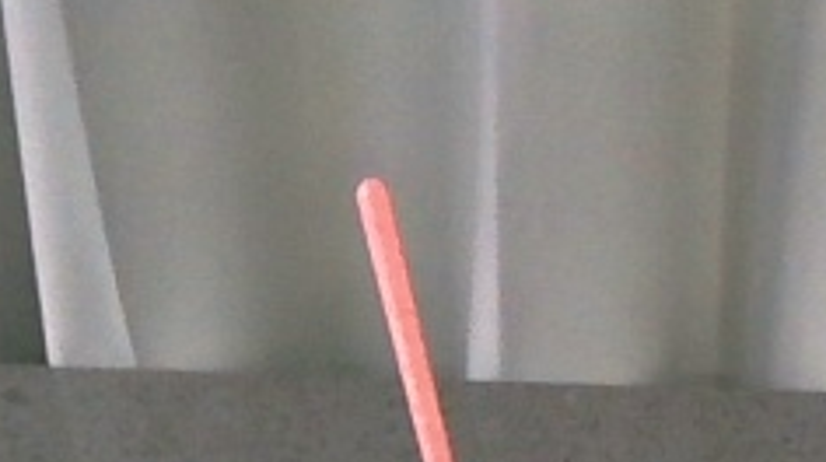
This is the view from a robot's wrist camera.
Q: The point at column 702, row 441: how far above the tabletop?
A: 0 mm.
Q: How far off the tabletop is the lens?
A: 364 mm.
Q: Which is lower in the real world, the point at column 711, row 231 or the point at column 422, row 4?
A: The point at column 711, row 231.
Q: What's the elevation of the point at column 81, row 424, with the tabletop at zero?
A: 0 mm.
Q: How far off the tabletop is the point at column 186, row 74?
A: 154 mm.
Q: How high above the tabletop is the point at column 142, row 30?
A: 175 mm.
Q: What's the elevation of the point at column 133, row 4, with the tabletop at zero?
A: 186 mm.
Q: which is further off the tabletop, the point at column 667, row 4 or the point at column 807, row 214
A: The point at column 667, row 4.
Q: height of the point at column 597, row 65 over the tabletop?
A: 160 mm.
